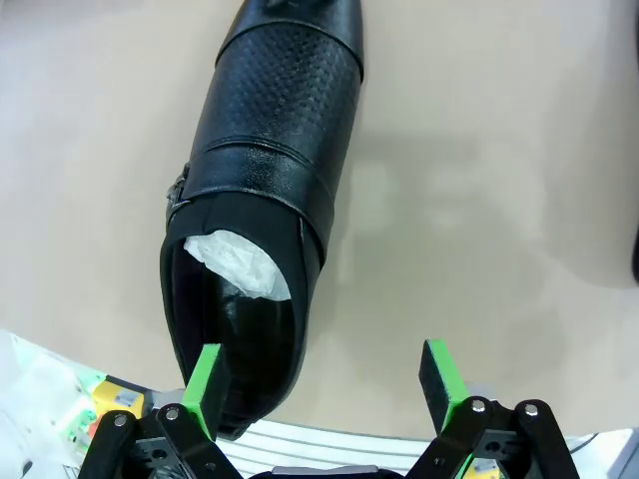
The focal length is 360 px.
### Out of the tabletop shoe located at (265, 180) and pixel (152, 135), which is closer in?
tabletop shoe located at (265, 180)

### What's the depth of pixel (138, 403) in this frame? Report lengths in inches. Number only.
16.3

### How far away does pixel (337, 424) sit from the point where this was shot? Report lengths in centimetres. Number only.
26.1

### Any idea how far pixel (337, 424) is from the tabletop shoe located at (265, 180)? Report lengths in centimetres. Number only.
20.9

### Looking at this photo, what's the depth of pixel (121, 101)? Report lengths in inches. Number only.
8.7

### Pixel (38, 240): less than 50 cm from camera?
Yes

